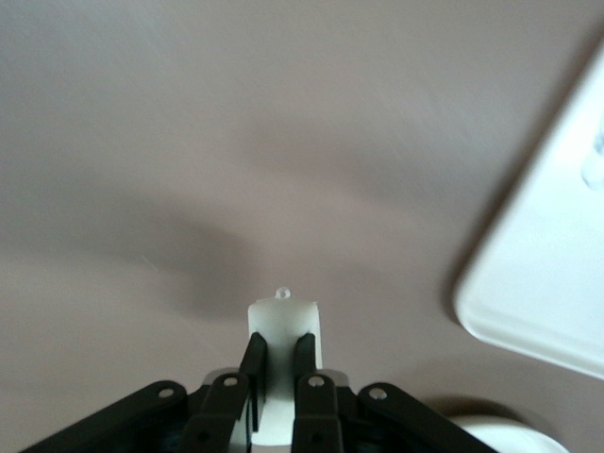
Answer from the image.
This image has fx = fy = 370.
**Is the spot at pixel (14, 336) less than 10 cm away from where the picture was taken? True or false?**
False

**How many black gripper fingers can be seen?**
There are two black gripper fingers.

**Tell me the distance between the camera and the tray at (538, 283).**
25.1 cm

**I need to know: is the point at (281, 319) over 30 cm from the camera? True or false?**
False

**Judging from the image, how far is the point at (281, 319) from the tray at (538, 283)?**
19.9 cm

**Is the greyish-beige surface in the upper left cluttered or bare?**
Bare, with only shadows

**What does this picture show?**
A black robot gripper is at a white object with a small knob on top, above a plain greyish-beige surface with a white round-cornered item to the right and a round white item below it.

